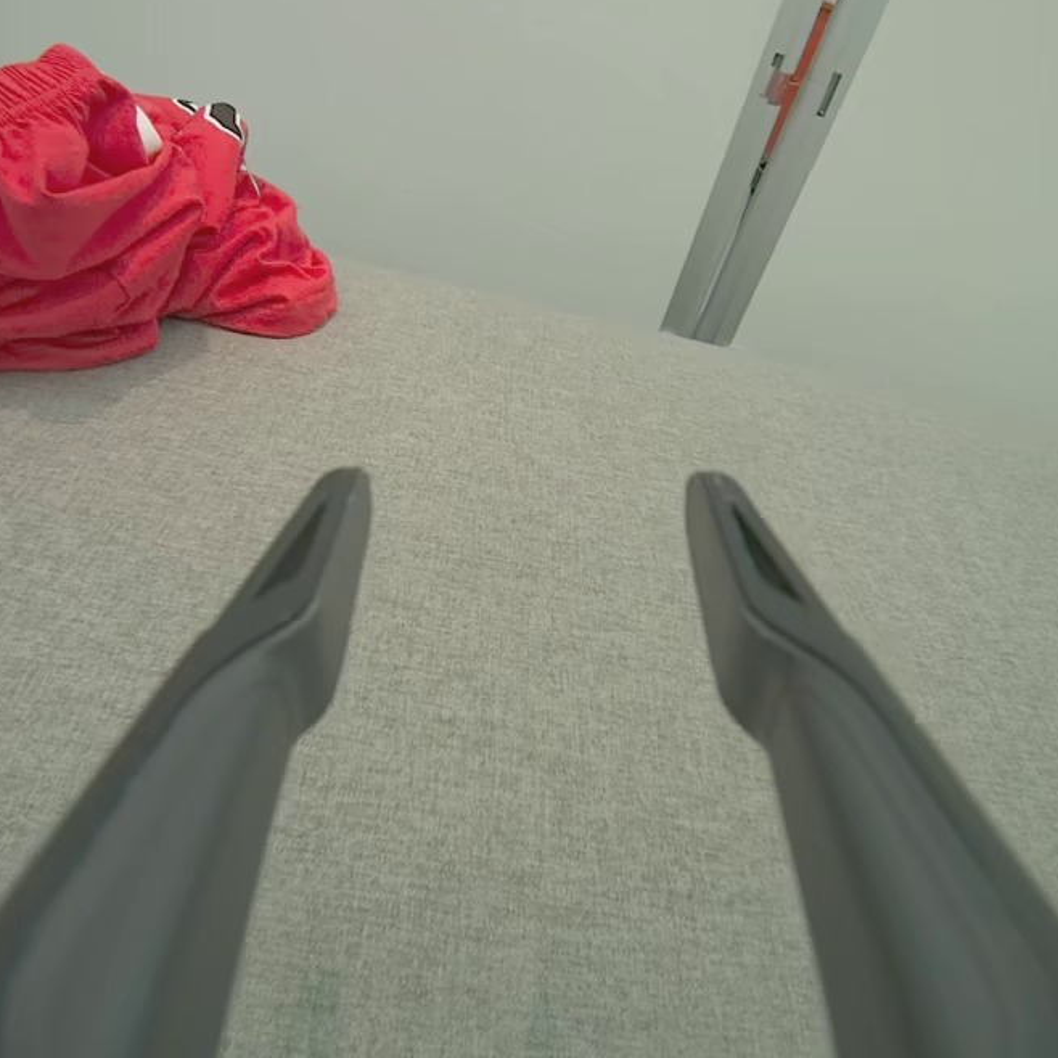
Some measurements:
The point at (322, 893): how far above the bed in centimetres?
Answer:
0.0 cm
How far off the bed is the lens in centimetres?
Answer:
19.2 cm
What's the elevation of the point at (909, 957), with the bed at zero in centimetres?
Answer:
13.9 cm
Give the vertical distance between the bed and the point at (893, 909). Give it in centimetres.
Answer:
13.8 cm
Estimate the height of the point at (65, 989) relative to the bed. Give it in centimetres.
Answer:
12.7 cm
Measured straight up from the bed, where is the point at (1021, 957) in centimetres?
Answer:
14.2 cm
